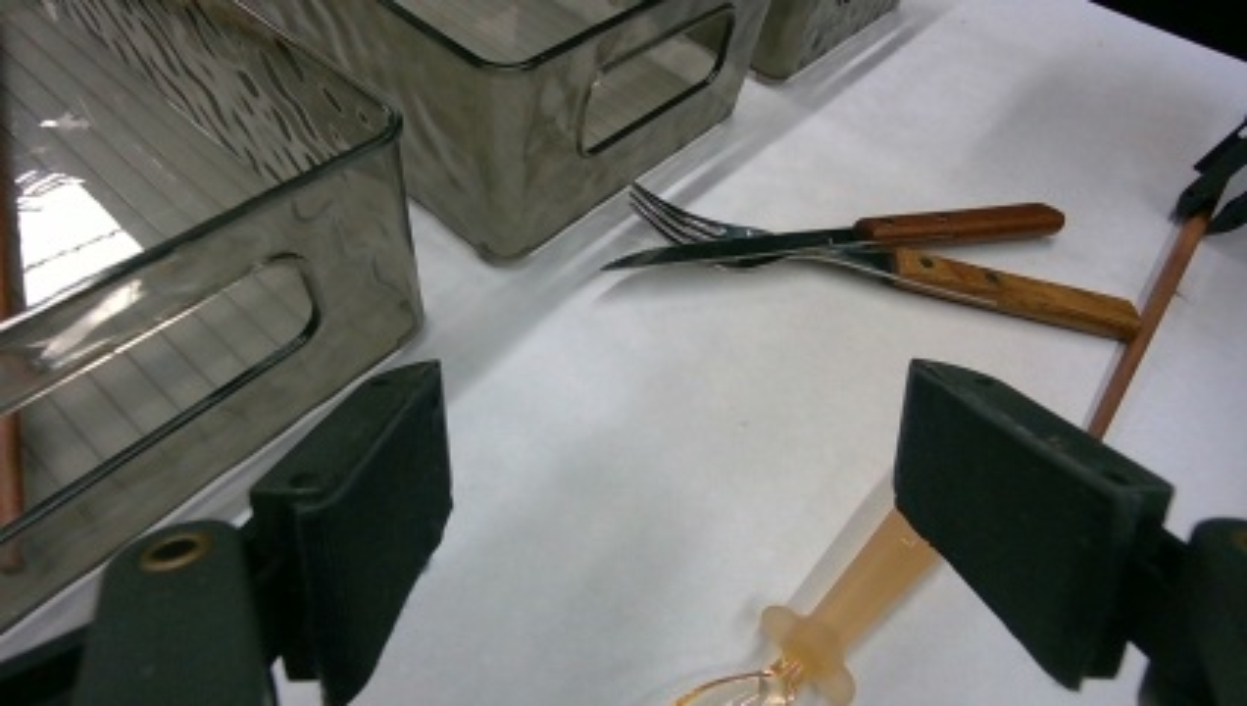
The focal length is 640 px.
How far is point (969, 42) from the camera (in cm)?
37.2
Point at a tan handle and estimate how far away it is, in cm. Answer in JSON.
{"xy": [1036, 301], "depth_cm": 23.8}
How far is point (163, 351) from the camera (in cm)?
18.4
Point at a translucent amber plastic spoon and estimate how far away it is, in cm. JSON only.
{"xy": [816, 636], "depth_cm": 15.8}
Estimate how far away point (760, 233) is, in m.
0.25
